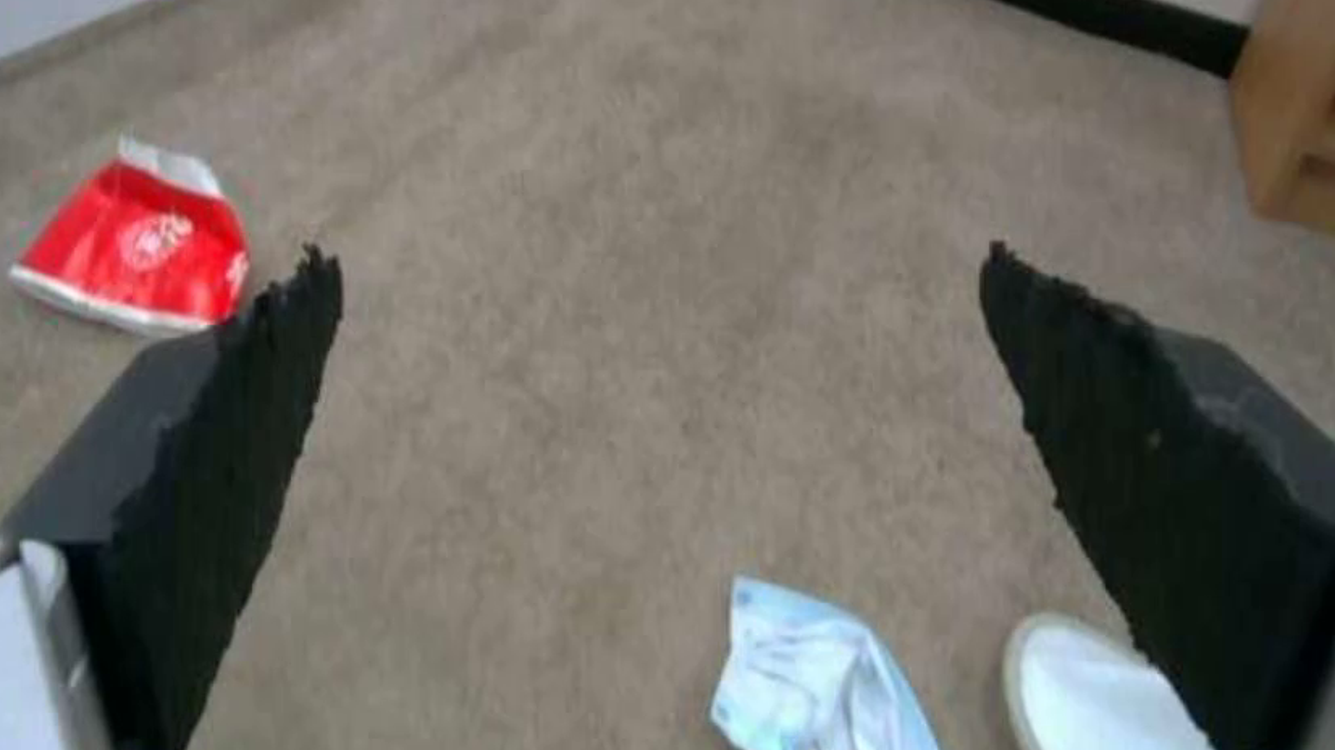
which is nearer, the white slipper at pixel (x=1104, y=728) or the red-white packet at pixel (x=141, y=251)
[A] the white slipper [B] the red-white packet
A
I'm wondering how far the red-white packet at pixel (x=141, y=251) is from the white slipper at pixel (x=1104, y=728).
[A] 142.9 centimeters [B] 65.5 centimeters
B
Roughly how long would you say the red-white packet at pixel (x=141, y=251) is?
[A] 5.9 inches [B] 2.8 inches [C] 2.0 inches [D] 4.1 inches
A
